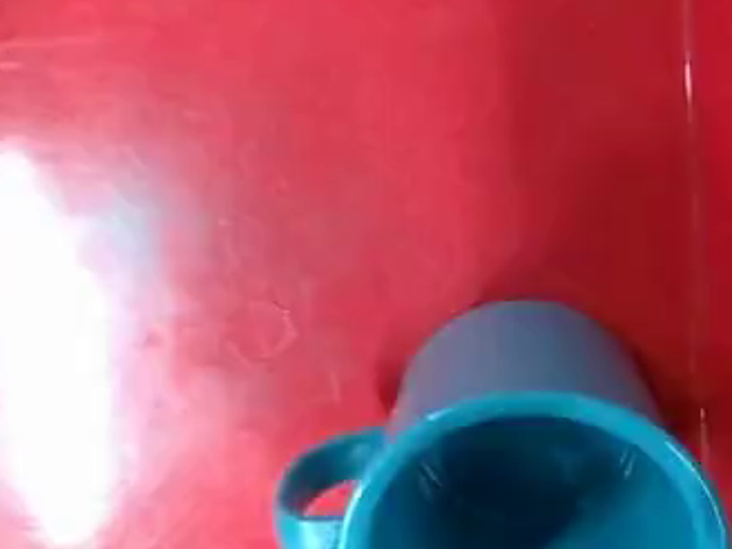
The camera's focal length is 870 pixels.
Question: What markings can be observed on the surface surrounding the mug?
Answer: The surface has faint scuffs and a bright, glossy reflection of light.

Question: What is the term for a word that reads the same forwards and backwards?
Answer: A palindrome.

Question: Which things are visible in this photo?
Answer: A blue mug with a handle and a shiny red surface are visible.

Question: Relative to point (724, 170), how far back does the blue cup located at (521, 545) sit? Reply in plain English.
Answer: Approximately 3.1 cm.

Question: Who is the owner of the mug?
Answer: The photo does not show who owns the mug.

